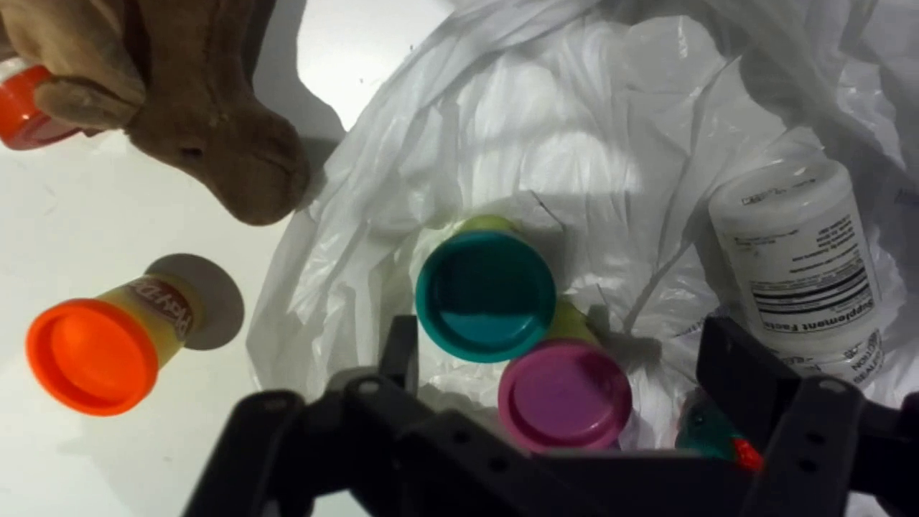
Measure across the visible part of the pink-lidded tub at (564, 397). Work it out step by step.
True span ≈ 5.0 cm
Edges: (497, 396), (631, 391)
Span in the image = sqrt((631 - 497)^2 + (396 - 391)^2) = 134 px
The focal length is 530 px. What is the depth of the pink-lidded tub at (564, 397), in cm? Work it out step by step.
Distance from the camera = focal length * true span / span in the image = 530 * 5.0 / 134 = 19.8 cm
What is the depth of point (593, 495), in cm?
8.5
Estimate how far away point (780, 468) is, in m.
0.083
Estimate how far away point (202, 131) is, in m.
0.180
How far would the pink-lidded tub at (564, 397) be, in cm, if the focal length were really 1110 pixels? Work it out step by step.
Distance from the camera = focal length * true span / span in the image = 1110 * 5.0 / 134 = 41.4 cm
